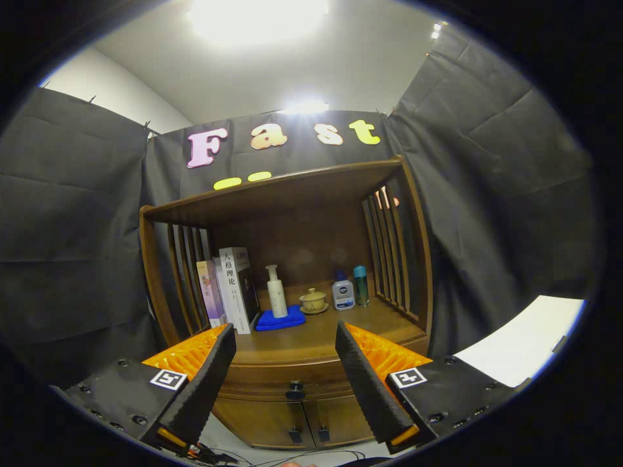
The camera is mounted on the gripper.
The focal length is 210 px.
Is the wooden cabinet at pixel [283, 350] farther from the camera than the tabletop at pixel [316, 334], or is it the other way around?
The tabletop
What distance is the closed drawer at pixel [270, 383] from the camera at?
31.2 centimetres
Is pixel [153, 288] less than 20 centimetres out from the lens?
Nope
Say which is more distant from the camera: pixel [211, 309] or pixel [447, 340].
Pixel [447, 340]
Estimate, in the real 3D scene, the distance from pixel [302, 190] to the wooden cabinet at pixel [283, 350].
39.9 centimetres
